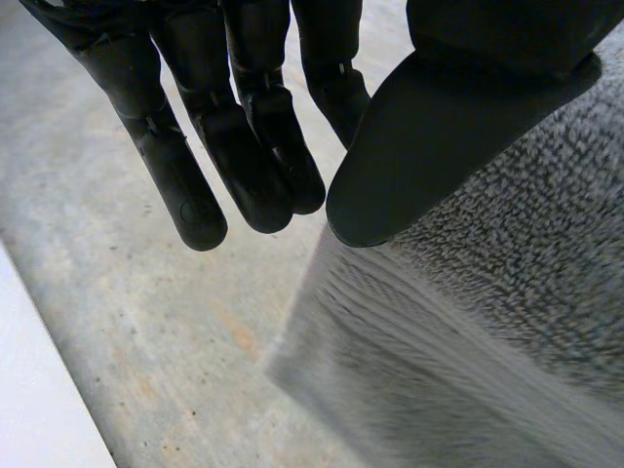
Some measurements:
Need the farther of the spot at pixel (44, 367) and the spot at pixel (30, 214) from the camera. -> spot at pixel (30, 214)
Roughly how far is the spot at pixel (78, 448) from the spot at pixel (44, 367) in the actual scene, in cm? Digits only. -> 12.5
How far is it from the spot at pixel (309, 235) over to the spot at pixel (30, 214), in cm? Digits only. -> 51.4
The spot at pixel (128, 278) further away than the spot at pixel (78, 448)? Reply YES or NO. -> YES.
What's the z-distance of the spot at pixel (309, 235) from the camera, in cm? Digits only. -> 55.3
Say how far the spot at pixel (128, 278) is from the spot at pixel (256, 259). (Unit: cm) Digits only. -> 20.8
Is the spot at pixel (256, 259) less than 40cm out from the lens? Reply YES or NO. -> NO.
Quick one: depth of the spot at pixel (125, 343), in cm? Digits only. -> 54.4
